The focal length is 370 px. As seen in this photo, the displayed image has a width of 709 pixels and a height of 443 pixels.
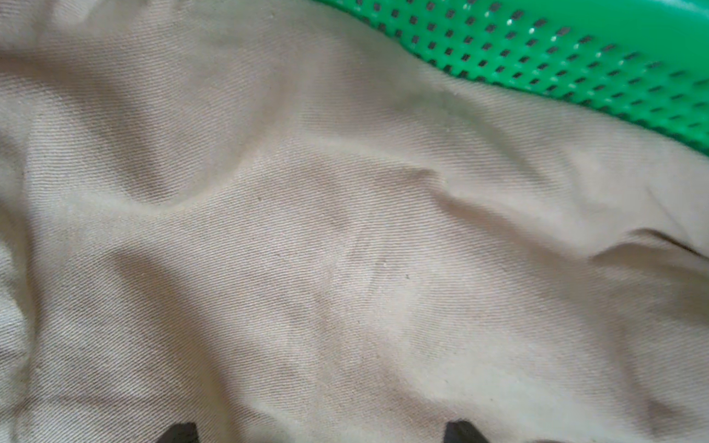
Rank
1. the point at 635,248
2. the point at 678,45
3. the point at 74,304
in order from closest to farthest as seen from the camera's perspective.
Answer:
1. the point at 678,45
2. the point at 74,304
3. the point at 635,248

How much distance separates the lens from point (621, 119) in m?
0.17

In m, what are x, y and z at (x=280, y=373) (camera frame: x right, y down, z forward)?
(-0.039, 0.074, 0.185)

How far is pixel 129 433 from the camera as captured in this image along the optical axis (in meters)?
0.15

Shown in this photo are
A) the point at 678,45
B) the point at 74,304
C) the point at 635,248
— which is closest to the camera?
the point at 678,45

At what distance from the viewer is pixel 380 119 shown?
0.525 ft

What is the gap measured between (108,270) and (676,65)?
236 millimetres

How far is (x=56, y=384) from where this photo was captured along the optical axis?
0.15m

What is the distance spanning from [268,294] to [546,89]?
0.494 feet

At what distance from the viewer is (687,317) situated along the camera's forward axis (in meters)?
0.18

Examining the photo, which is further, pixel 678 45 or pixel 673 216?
pixel 673 216

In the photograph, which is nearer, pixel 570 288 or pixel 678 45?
pixel 678 45

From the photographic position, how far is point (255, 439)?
18.4 centimetres

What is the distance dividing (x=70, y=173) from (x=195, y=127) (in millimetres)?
55

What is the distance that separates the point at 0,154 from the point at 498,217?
213 mm

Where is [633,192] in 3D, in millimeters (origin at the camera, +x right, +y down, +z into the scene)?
(117, -11, 171)

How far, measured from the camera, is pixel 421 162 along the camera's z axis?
0.539 ft

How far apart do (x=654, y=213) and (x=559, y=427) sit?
0.332ft

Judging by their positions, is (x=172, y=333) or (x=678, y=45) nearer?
(x=678, y=45)

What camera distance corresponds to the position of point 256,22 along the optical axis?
0.16m

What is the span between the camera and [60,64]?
0.476 feet

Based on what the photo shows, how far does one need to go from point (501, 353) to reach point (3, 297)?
0.719 ft

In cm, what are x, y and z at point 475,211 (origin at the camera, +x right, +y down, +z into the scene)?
(5.2, -0.4, 16.9)
